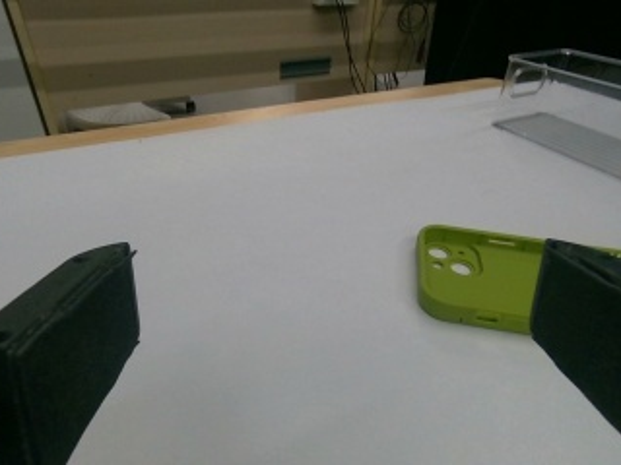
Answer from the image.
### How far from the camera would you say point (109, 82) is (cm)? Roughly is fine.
129

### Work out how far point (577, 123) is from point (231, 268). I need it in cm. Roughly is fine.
35

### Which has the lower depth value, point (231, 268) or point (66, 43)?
point (231, 268)

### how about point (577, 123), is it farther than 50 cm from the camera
no

